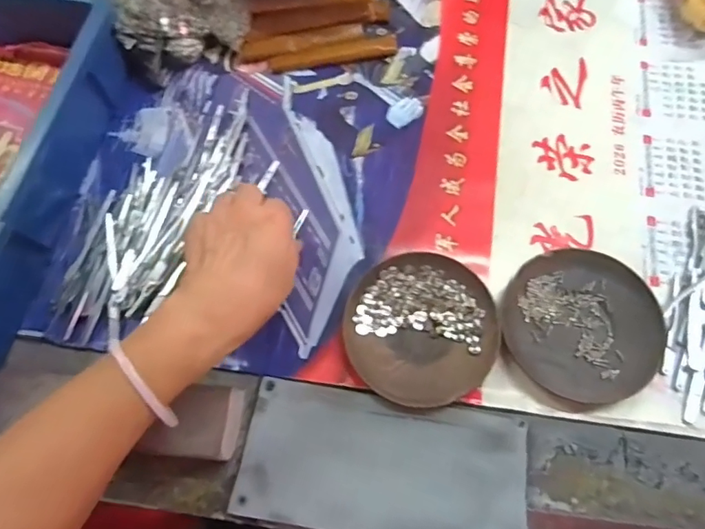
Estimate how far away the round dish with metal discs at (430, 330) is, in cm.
37.9
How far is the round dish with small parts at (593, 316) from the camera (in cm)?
37.2
